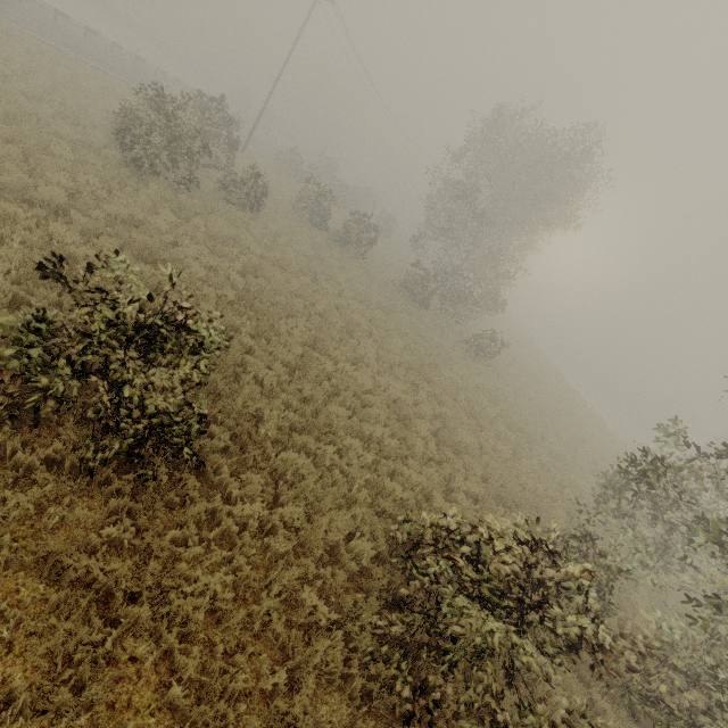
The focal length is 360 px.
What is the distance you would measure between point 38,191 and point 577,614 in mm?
13868

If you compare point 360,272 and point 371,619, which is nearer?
point 371,619

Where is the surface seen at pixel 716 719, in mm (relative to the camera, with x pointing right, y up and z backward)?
(5750, -5806, -5945)

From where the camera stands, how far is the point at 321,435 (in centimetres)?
846

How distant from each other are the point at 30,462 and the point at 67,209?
808cm

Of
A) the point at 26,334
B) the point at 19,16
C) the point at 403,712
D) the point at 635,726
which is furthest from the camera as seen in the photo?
the point at 19,16

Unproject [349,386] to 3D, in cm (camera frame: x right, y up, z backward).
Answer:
(-42, -65, -1067)

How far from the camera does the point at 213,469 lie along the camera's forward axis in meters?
6.23

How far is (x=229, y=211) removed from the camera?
17062 millimetres

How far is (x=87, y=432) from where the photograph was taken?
5102 mm

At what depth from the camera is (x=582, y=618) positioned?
4.64 m

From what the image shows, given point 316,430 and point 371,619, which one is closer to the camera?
point 371,619

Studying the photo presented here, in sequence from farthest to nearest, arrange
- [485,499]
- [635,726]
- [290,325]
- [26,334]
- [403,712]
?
1. [290,325]
2. [485,499]
3. [635,726]
4. [403,712]
5. [26,334]

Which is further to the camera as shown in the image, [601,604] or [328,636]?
[601,604]

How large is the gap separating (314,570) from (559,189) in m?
23.8

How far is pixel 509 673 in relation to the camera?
513 centimetres

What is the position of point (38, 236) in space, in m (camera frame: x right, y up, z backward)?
(-7.20, 2.83, -8.04)

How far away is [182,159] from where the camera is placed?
15.2 metres

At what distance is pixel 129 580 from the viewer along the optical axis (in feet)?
14.2

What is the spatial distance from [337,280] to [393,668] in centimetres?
1567

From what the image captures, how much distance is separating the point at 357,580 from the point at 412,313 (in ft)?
58.8

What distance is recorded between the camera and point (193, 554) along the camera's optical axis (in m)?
5.08

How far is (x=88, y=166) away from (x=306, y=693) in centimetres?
1413
